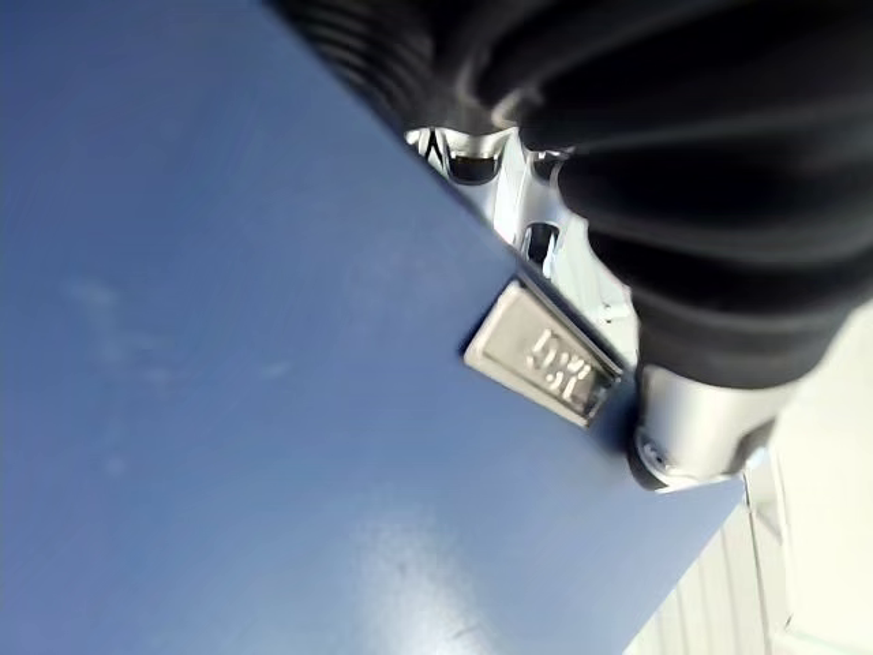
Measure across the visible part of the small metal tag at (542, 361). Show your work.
Physical size ≈ 1.8 cm
Edge pixels: (520, 393), (571, 322)
Size in the image = √((571 − 520)² + (393 − 322)²) = 87 px
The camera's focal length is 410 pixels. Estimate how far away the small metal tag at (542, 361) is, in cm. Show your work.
Depth = focal length × physical size ÷ size in the image = 410 × 1.8 ÷ 87 = 8.5 cm
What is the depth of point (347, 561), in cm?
8.2
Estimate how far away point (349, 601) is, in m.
0.090
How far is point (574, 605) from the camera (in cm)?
13.6
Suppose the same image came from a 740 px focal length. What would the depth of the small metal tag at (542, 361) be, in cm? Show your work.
Depth = focal length × physical size ÷ size in the image = 740 × 1.8 ÷ 87 = 15.3 cm
